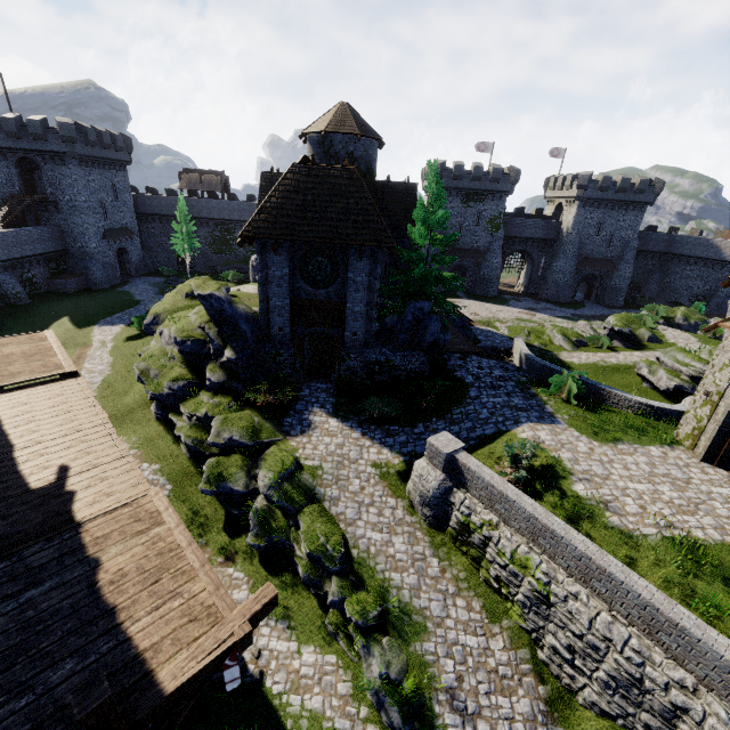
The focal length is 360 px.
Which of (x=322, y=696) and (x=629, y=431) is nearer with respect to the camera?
(x=322, y=696)

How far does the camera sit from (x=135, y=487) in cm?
841

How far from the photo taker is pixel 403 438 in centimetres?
1617

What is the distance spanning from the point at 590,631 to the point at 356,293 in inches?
581

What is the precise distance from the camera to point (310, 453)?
15.4 meters

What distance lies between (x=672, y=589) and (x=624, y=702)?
2906mm

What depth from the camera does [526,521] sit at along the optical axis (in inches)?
425

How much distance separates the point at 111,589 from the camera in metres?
6.19

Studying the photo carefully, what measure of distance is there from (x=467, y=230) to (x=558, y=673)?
51.4 m

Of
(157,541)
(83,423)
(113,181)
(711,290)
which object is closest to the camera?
(157,541)

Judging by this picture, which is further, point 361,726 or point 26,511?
point 361,726

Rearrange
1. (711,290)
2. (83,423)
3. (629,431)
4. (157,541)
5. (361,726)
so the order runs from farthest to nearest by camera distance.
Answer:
(711,290) > (629,431) > (83,423) > (361,726) > (157,541)

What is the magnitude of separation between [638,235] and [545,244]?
511 inches

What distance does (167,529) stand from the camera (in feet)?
24.0

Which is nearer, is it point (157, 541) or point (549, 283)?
point (157, 541)

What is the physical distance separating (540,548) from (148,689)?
9824mm

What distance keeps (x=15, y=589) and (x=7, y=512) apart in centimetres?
226

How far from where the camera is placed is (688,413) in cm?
1407

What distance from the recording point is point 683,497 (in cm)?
1148

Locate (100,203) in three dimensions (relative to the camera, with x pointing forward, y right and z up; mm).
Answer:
(43469, -31447, 19221)

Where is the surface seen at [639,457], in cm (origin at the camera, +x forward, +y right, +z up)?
(1327, 997, -338)

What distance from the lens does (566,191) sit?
53125mm

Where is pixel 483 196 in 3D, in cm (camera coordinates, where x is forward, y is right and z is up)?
(5047, 1632, 2326)
